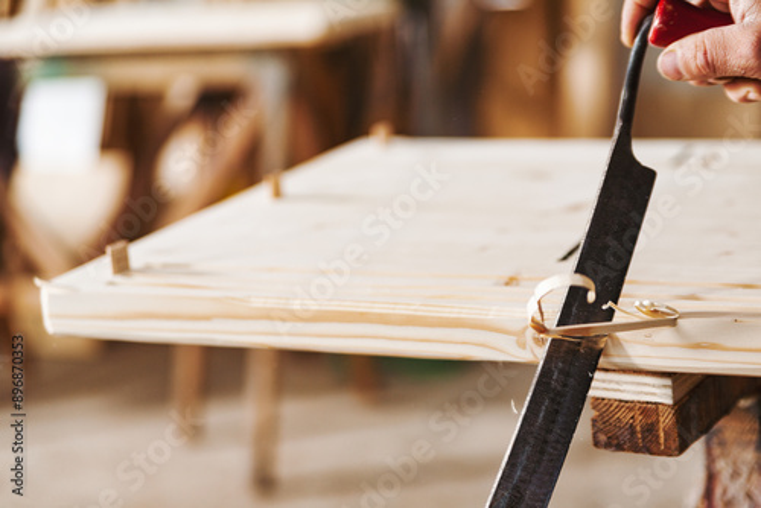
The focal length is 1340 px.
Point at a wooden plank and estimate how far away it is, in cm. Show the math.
Location: (643, 385)
Opposite edges: (592, 385), (699, 382)
Apparent span = sqrt((699 - 592)^2 + (385 - 382)^2) = 107 px
Real span ≈ 9.5 cm
Depth = focal length * real span / apparent span = 1340 * 9.5 / 107 = 119.0 cm
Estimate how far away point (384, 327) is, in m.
1.229
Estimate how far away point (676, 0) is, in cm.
129.0
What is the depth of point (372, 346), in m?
1.234
